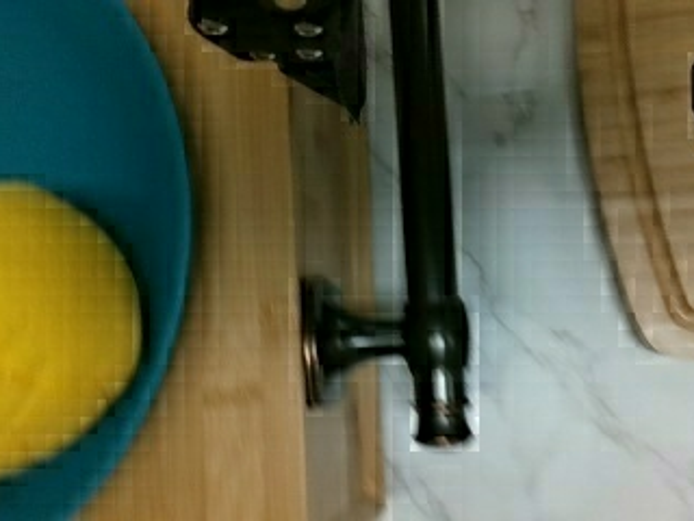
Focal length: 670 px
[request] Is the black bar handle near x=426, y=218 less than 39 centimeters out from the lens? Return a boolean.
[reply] true
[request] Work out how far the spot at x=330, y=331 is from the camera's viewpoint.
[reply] 25.7 centimeters
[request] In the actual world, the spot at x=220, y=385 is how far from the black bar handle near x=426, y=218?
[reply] 10.0 centimeters
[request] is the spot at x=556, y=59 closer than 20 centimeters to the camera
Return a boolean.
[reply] false
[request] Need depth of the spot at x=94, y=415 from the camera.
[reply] 20.4 centimeters
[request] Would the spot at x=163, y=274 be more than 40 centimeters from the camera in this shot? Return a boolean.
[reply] false
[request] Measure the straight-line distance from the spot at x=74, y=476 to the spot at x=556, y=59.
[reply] 28.9 centimeters
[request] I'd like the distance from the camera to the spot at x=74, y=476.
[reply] 22.6 centimeters
